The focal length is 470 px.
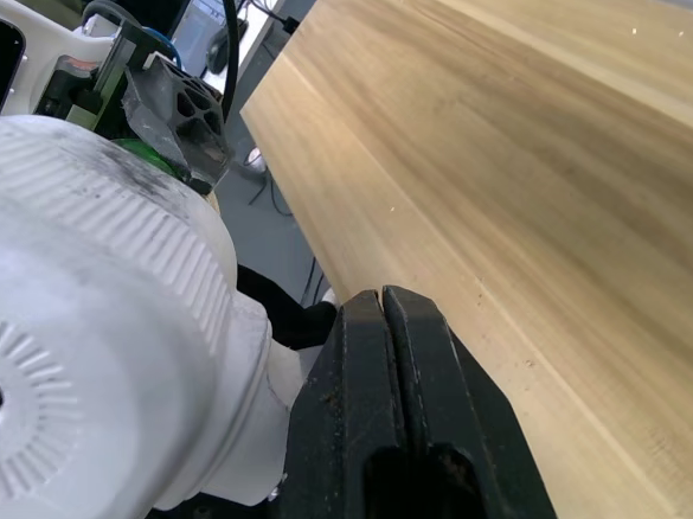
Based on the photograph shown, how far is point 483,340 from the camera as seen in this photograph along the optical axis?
0.959ft

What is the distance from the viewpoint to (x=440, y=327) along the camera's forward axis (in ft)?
0.244

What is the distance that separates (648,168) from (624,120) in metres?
0.037

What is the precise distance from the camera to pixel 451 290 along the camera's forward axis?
1.051 ft

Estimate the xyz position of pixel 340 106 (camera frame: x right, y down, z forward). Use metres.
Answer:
(-0.007, -0.161, 0.485)

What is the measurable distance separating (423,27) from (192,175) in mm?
376

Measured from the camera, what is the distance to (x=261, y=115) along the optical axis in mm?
605

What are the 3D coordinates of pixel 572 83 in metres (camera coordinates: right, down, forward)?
(0.150, -0.117, 0.304)

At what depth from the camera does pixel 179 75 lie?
0.470 ft

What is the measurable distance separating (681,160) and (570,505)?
0.190 metres

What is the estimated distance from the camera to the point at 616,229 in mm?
257

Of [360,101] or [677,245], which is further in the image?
[360,101]

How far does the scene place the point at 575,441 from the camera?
24.0 centimetres

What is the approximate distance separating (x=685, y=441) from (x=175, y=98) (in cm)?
25.3

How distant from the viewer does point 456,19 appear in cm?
40.1

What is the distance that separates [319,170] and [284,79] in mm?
188

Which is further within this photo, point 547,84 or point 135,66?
point 547,84

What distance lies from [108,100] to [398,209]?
0.886 ft

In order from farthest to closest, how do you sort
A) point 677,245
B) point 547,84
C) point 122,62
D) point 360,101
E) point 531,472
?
point 360,101, point 547,84, point 677,245, point 122,62, point 531,472

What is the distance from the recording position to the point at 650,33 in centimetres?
27.7

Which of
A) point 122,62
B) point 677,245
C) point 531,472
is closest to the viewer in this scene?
point 531,472

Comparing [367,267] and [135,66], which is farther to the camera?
[367,267]

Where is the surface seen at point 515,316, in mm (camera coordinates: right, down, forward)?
(103, 35, 282)
